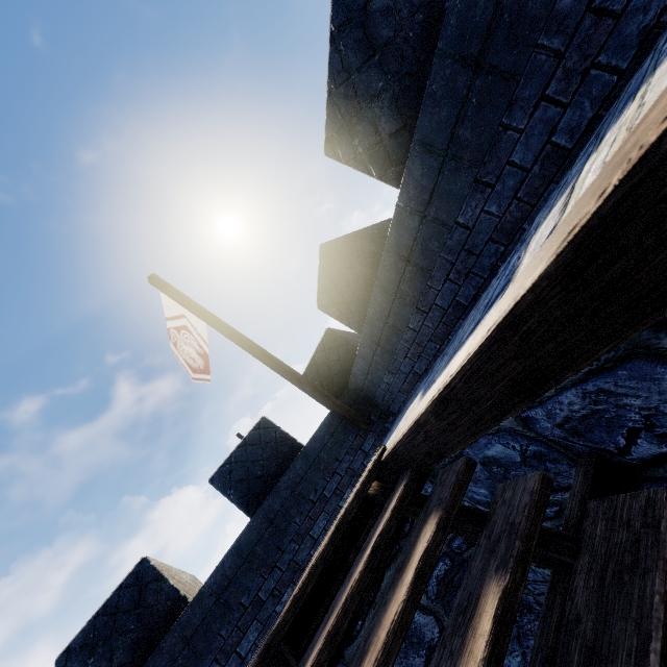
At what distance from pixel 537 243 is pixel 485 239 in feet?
4.68

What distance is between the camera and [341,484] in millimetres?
5223

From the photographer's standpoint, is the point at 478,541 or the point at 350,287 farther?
the point at 350,287

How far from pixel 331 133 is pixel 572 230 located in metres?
3.03

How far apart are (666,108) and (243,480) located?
19.5 feet

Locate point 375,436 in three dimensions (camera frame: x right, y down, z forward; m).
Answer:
(0.72, 1.75, 5.67)

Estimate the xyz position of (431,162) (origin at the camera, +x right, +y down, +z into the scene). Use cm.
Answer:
(73, -127, 247)

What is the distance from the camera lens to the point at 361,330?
16.7 ft

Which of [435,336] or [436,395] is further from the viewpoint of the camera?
[435,336]

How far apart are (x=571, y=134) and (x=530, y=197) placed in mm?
407

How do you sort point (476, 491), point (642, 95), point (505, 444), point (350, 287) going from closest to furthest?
point (642, 95) < point (505, 444) < point (476, 491) < point (350, 287)

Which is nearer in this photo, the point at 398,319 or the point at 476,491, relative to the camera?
the point at 476,491

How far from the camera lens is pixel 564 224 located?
0.73 meters

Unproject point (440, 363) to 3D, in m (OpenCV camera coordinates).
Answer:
(0.93, 0.26, 2.91)

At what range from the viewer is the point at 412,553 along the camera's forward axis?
1.50 meters

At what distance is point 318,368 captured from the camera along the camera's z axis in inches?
261

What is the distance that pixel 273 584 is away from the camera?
4480 mm

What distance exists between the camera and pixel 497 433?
5.78 ft

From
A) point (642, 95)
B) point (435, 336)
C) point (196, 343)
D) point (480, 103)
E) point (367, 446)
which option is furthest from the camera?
point (196, 343)

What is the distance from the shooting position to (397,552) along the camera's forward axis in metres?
3.53

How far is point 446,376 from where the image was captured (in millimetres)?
1237

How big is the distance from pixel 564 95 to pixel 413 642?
4.45 m

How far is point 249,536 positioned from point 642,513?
4904 millimetres
